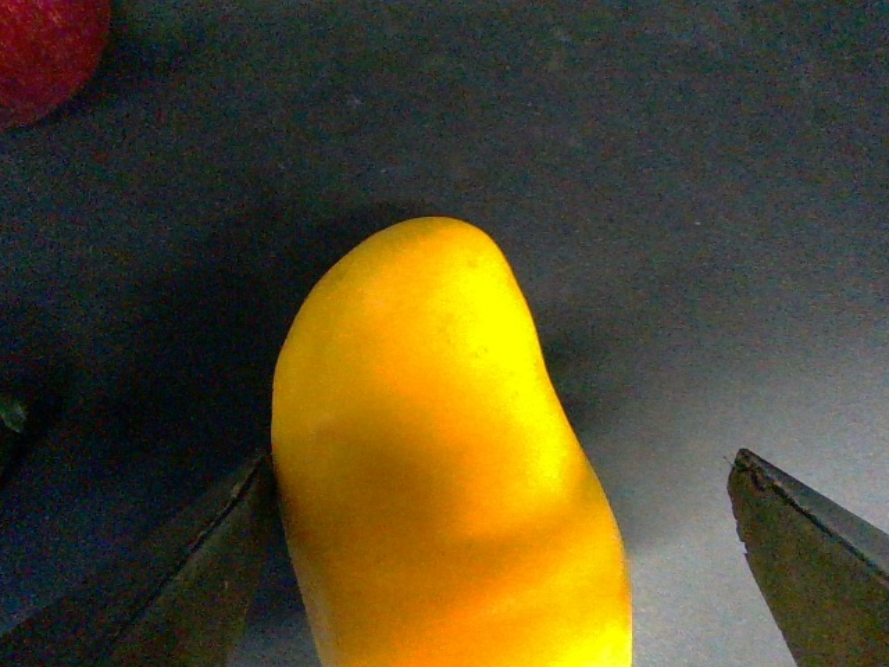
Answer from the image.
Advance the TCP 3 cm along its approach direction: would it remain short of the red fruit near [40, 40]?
Yes
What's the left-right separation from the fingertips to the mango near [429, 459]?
Close to 10 mm to the left.
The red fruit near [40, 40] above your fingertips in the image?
Yes.
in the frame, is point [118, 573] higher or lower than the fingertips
Point [118, 573] is lower in the frame.
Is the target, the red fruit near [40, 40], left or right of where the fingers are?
Left!
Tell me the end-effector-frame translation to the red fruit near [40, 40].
Move 98 mm to the left, 66 mm up and 64 mm forward.
